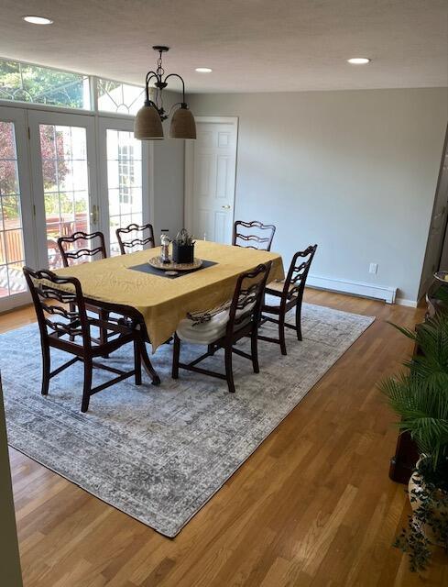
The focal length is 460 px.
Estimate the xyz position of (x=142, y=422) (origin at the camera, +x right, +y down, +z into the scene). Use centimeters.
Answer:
(-51, 80, 284)

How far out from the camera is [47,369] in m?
3.06

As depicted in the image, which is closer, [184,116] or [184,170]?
[184,116]

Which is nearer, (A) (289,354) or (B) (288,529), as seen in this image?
(B) (288,529)

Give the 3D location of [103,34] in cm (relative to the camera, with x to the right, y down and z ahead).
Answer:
(-78, -166, 293)

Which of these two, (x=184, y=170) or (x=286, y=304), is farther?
(x=184, y=170)

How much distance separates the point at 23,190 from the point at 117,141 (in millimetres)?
1430

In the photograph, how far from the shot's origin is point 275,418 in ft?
9.71

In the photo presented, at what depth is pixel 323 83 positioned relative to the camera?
4785mm

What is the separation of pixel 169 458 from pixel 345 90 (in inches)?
177

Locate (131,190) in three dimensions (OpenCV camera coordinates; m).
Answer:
(-1.18, -1.32, 5.84)

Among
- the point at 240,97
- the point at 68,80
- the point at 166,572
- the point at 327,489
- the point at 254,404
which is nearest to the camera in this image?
the point at 166,572

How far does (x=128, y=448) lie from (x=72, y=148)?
360cm

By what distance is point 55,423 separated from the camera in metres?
2.79

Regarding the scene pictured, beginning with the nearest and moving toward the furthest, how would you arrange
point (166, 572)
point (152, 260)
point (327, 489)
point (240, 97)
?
point (166, 572) < point (327, 489) < point (152, 260) < point (240, 97)

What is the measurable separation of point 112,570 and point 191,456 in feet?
2.54

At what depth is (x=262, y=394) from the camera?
324 centimetres

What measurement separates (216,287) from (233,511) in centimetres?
157

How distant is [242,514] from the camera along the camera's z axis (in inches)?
86.0

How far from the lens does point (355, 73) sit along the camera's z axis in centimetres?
407

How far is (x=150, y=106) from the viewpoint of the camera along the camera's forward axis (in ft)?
9.98

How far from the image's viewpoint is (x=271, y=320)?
3.97 m

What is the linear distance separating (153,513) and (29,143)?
3.79 m
